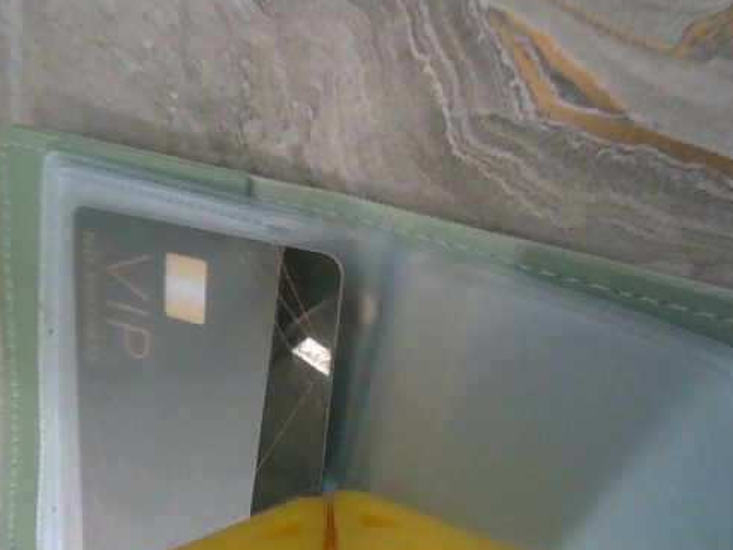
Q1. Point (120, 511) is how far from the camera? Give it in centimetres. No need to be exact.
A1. 12cm

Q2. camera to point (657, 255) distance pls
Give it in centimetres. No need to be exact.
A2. 8cm

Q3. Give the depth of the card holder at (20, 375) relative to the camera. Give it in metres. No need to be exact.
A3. 0.13m

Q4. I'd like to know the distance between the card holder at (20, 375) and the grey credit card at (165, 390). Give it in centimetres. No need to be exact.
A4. 5cm

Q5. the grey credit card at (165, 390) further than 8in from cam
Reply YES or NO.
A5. NO

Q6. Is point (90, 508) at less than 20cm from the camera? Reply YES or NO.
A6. YES

